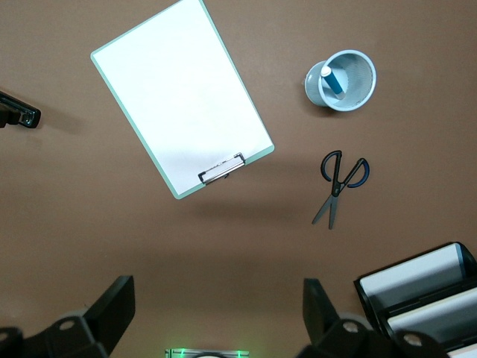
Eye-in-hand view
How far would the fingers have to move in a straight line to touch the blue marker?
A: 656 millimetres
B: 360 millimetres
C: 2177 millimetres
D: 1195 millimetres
B
